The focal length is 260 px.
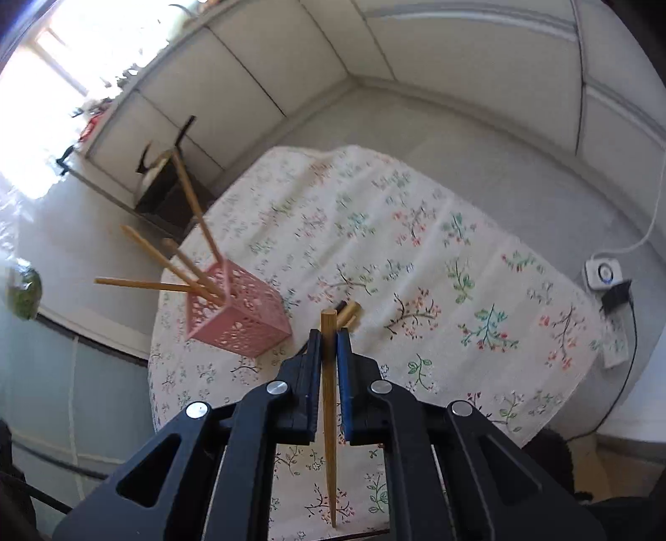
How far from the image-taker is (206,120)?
0.92m

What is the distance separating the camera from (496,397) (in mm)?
162

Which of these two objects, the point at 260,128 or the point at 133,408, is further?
the point at 260,128

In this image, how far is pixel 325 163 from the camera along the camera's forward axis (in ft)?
1.36

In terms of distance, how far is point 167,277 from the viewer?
1.776 feet

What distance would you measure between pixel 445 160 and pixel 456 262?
531 mm

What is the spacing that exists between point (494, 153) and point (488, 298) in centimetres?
58.4

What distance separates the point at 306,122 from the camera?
45.31 inches

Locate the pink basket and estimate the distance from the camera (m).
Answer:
[237,308], 0.229 m

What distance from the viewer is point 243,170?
1.19m

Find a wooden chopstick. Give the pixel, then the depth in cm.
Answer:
[329,416], 12.7 cm

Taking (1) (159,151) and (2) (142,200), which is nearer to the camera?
(2) (142,200)

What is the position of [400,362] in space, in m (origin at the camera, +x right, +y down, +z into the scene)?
(0.062, 0.084, 0.222)

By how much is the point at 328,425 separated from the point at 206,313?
8.16 inches

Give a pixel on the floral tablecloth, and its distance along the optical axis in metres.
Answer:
[417,248], 0.263 metres

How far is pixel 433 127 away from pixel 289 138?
2.323 ft

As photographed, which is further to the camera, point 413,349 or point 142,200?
point 142,200

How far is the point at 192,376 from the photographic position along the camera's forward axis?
1.134ft

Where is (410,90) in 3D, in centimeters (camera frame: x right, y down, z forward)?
(30.6, -70.8, 80.1)

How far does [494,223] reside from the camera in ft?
0.78
